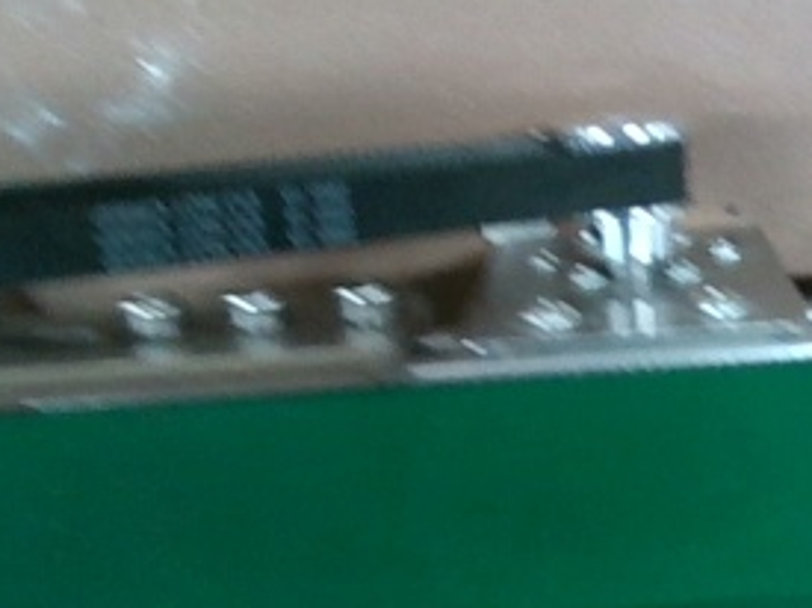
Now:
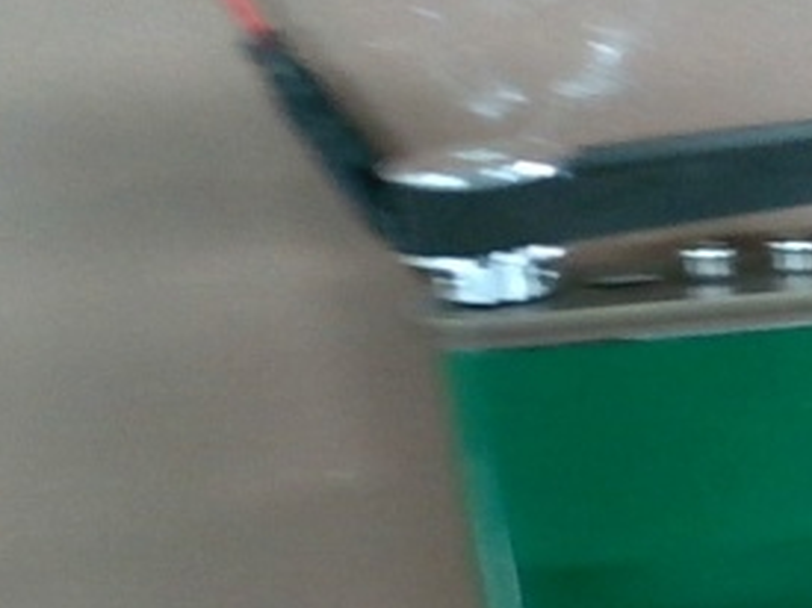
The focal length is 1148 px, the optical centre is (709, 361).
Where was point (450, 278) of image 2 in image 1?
out of view
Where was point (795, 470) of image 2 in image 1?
[257, 563]
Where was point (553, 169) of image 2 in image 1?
out of view
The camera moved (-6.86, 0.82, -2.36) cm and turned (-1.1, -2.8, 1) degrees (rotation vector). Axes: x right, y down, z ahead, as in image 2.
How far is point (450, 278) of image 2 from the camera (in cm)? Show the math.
Same point in image 1: out of view, so can't triangulate
Estimated depth ~ 17.7 cm
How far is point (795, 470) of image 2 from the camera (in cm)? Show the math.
Same point in image 1: (257, 563)
Lens distortion: small
With the camera's turn undone = (257, 563) rotated by (1.1, 2.8, -1) degrees = (325, 544)
Disparity in x = 325 - 795 = -470 px
Pixels from centre = 325 - 709 = -384 px
Depth = (focal length * move right - pixels from centre * move ahead) / disparity = (1148 * (-6.86) - (-384) * (-2.36)) / (-470) = (-7875.28 - 906.24) / (-470) = -8781.52 / (-470) = 18.7 cm
